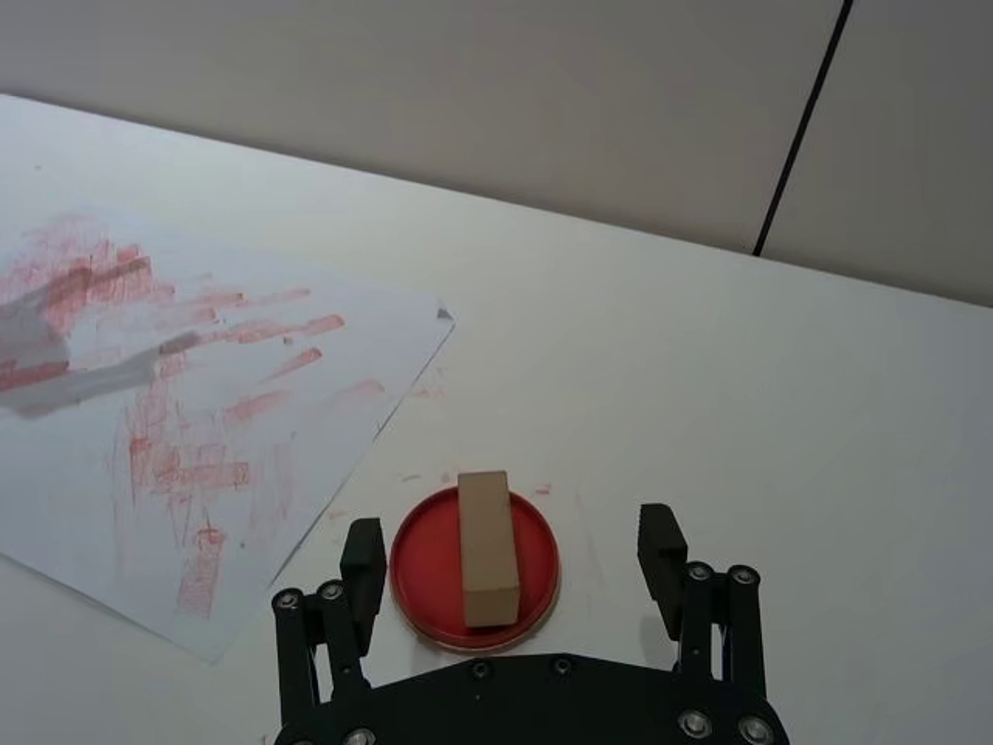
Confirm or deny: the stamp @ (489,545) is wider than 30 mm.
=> no
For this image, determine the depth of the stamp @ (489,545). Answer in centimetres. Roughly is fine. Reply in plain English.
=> The depth of the stamp @ (489,545) is 22 cm.
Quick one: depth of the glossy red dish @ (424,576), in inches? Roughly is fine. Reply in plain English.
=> The glossy red dish @ (424,576) is at a depth of 10 in.
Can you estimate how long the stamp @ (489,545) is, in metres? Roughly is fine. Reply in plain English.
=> The object referred to as the stamp @ (489,545) is roughly 0.06 m long.
